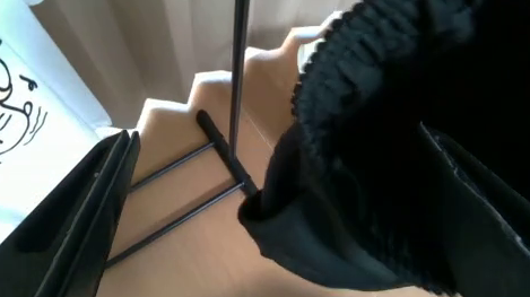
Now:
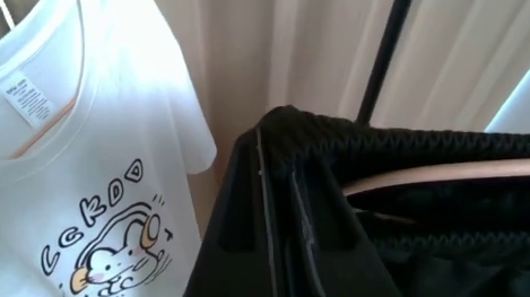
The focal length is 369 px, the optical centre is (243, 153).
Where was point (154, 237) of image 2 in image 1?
[6, 87]
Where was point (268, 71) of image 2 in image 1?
out of view
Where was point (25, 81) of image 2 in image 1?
out of view
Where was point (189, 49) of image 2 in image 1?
out of view
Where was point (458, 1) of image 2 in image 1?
out of view
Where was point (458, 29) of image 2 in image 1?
out of view
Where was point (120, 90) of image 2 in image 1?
out of view
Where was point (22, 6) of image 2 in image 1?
out of view
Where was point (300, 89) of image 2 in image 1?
out of view
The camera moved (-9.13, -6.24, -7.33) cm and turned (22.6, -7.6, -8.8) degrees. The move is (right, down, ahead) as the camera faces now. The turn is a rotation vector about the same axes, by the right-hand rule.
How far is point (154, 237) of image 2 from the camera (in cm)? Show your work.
Same point in image 1: (6, 87)
Lens distortion: small
Without the rotation = (6, 87) rotated by (-22.6, 7.6, 8.8) degrees = (73, 204)
Shift in x = 73 - 154 = -81 px
Pixels from centre = 73 - 243 = -170 px
Depth = (focal length * move right - pixels from centre * move ahead) / shift = (369 * (-9.13) - (-170) * (-7.33)) / (-81) = (-3368.97 - 1246.1) / (-81) = -4615.07 / (-81) = 57.0 cm
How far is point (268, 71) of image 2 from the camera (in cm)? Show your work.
Same point in image 1: out of view, so can't triangulate
Estimated depth ≈ 71.9 cm
